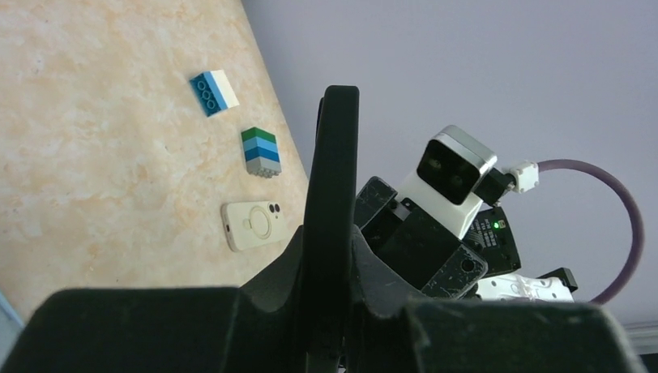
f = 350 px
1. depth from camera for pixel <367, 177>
Roughly 840 mm.
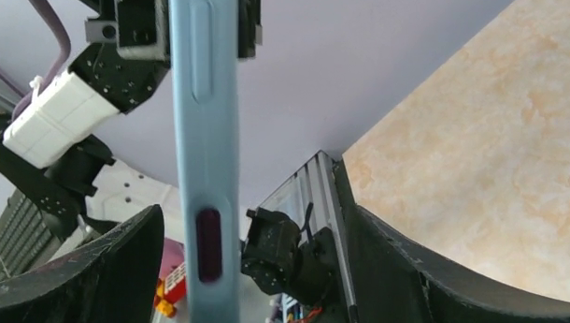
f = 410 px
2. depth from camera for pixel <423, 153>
Roughly 571 mm.
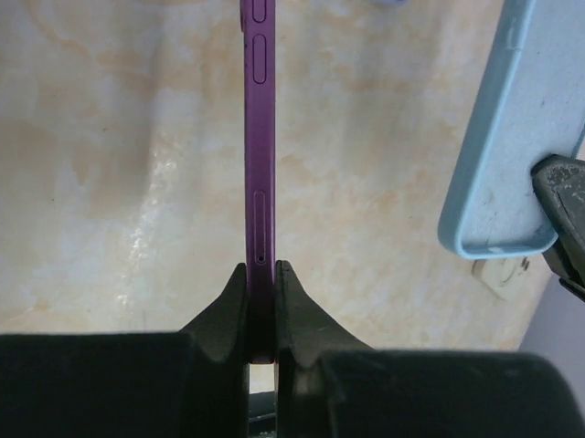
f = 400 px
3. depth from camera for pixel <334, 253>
Roughly 319 mm.
